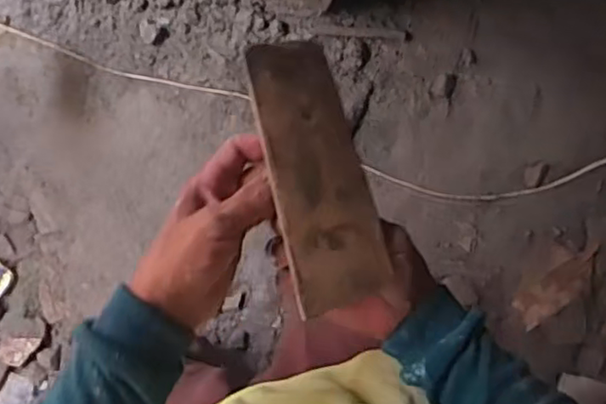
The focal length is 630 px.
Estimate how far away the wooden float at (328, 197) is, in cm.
42.7
